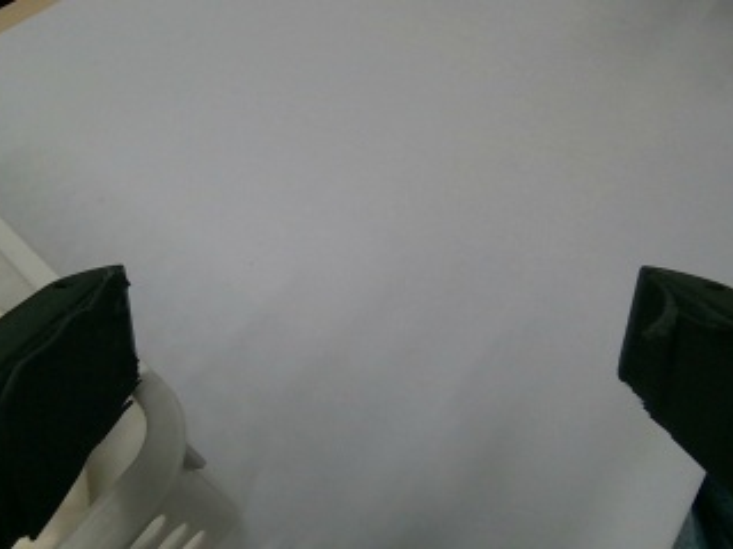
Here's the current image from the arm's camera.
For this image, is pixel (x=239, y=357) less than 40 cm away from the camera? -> yep
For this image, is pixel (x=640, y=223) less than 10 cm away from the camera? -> nope
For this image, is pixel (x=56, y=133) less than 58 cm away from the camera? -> yep
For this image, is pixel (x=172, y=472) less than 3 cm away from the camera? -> nope
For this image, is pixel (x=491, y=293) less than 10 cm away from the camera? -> nope
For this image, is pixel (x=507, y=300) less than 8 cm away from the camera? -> nope
